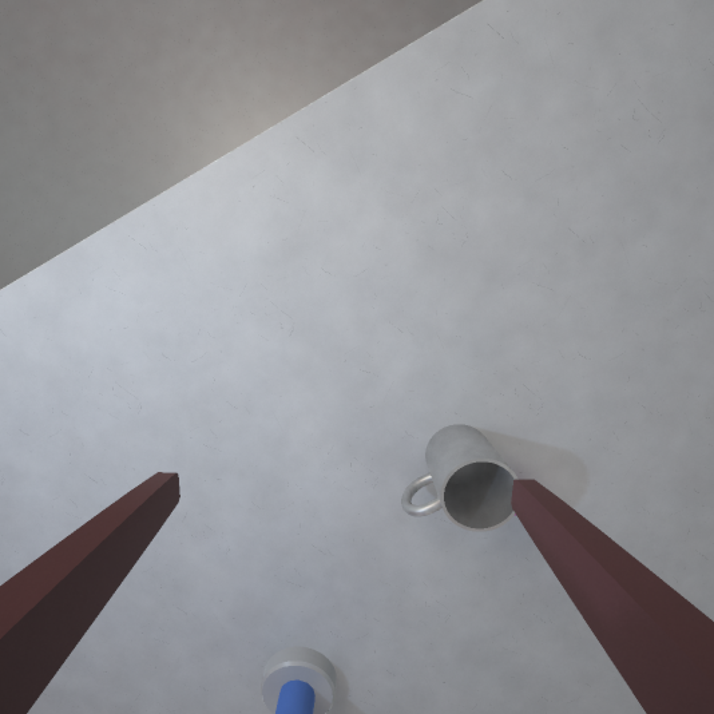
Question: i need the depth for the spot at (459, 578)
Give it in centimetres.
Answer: Depth: 41.2 centimetres.

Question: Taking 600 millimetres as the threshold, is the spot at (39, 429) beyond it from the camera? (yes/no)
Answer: No.

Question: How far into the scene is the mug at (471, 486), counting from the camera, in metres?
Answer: 0.377 metres from the camera.

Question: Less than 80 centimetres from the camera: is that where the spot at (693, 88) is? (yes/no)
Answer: Yes.

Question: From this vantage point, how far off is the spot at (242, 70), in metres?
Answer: The spot at (242, 70) sits about 1.041 metres away.

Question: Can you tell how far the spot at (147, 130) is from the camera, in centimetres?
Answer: The camera is 107.5 centimetres from the spot at (147, 130).

